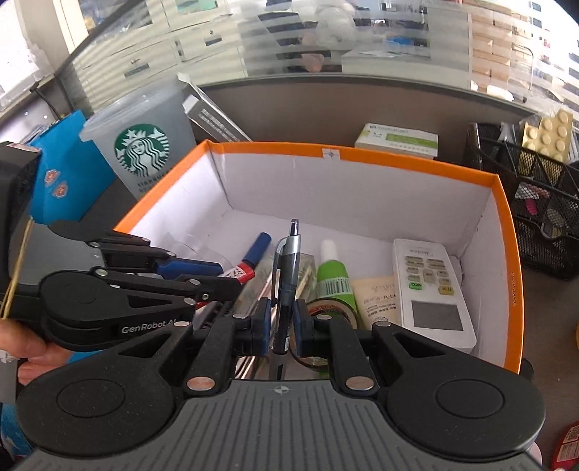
1. Depth to the surface at 69,325, please. Give it in mm.
The camera's distance to the surface at 69,325 comes out to 82 mm.
2. Find the depth of the surface at 451,198. Give it in mm.
In camera coordinates, the surface at 451,198 has a depth of 186 mm.
3. distance from camera to the surface at 126,81? Give it in mm.
The distance between the lens and the surface at 126,81 is 625 mm.
4. Pick the farther one: the surface at 411,141 or the surface at 449,318.
Looking at the surface at 411,141 and the surface at 449,318, the one further back is the surface at 411,141.
